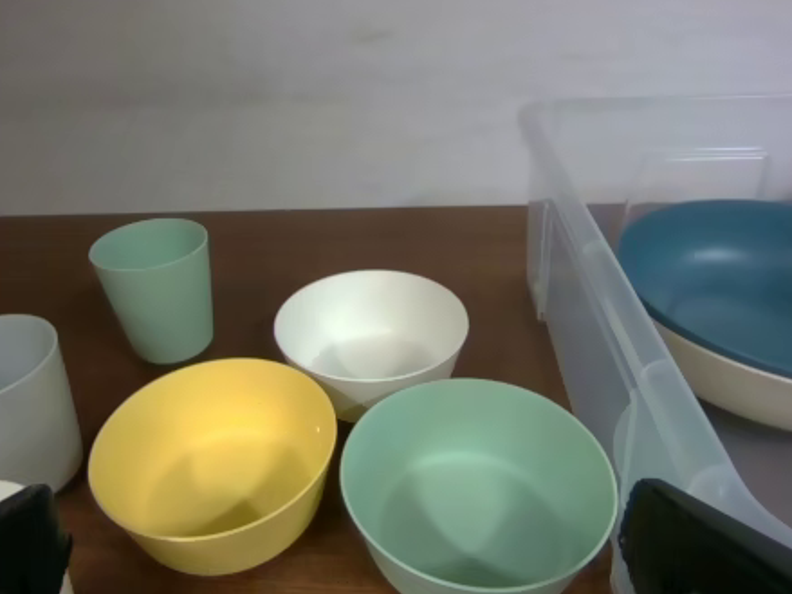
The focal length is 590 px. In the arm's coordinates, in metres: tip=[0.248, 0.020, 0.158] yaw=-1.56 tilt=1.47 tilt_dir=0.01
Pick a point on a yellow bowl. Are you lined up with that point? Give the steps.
Yellow bowl: pixel (213, 459)
Where the gripper would land if it went straight down: below the image
Offset right in the image ≈ -0.080 m
Offset up in the image ≈ 0.158 m
Image right, in the arm's axes = (cos(yaw), sin(yaw)) = (cos(-1.56), sin(-1.56)) = (0.011, -1.000)
Image up, in the arm's axes = (-sin(yaw), cos(yaw)) = (1.000, 0.011)
Move = offset right · image right + offset up · image up = -0.080 · (0.011, -1.000) + 0.158 · (1.000, 0.011) = (0.157, 0.082) m
Target = tip + move = (0.248, 0.020) + (0.157, 0.082) = (0.405, 0.102) m
Length of the move = √(0.157² + 0.082²) = 0.177 m
Lined up (within 0.02 m)? 0.177 ≥ 0.02, so no
